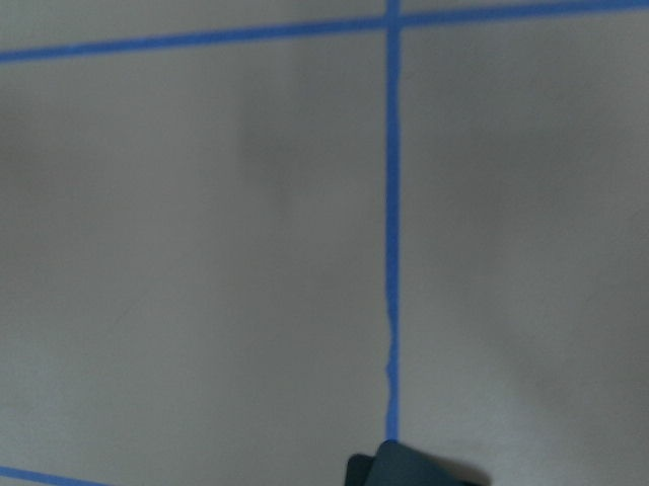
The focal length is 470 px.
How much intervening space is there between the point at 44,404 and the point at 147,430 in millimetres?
111

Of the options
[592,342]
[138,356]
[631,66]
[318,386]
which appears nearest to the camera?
[631,66]

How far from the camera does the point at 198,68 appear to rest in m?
0.365

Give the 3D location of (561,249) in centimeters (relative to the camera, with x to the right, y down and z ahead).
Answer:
(16.1, 0.6, 31.9)

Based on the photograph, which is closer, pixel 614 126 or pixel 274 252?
pixel 614 126

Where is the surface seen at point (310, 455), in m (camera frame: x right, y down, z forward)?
(-0.011, 0.175, 0.381)

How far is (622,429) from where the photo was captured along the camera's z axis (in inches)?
12.70

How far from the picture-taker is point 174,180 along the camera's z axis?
0.381 m

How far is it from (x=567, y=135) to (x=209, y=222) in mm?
269

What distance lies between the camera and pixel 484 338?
13.30 inches

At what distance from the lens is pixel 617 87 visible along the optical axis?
0.300 m

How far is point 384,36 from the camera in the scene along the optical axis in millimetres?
330

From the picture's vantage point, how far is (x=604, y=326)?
0.318 m

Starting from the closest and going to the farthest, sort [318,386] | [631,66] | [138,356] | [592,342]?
[631,66] → [592,342] → [318,386] → [138,356]

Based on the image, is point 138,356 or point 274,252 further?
point 138,356

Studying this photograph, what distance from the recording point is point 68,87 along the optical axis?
0.392m

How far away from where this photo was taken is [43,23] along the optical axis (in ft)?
1.281

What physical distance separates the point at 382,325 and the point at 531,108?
18.4 cm

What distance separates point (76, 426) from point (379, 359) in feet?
0.967

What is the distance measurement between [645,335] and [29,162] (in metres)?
0.503

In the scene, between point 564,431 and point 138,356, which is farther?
point 138,356

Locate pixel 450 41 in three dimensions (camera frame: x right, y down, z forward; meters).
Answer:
(0.086, -0.138, 0.320)

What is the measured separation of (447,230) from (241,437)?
0.794 feet
